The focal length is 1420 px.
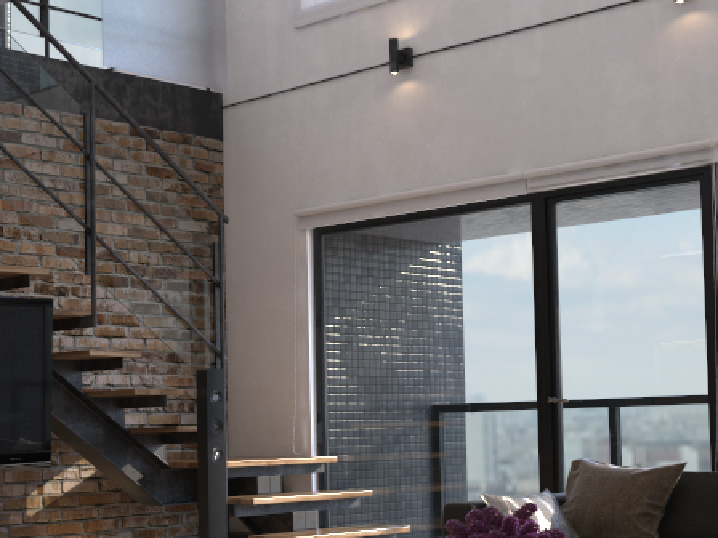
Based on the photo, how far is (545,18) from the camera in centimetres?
710

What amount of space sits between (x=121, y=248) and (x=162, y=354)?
148 centimetres

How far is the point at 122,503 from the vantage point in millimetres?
7870

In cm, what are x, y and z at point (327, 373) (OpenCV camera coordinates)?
(-18, 60, 805)

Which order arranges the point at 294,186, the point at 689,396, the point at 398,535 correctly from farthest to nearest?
the point at 294,186
the point at 398,535
the point at 689,396

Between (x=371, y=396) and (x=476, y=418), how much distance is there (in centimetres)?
75

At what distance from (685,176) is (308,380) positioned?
2.55 m

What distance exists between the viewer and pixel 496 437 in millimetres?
7208

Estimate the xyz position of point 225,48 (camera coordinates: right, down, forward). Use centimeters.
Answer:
(-81, -133, 869)

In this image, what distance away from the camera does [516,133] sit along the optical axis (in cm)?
717

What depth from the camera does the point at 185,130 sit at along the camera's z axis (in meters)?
8.47

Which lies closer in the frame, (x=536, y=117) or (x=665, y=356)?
(x=665, y=356)

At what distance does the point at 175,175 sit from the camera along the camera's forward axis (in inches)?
330

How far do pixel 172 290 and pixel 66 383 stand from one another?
71 centimetres

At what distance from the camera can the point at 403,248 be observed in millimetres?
7726

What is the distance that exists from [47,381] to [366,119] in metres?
2.45

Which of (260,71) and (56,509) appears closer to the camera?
(56,509)

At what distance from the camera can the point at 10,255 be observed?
7497 mm

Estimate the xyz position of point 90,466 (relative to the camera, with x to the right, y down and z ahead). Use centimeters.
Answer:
(-147, 108, 773)

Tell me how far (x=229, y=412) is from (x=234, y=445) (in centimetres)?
21

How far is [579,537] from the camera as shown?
5.88 m

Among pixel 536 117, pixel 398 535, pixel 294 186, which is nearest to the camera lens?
pixel 536 117

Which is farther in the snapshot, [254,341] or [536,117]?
[254,341]
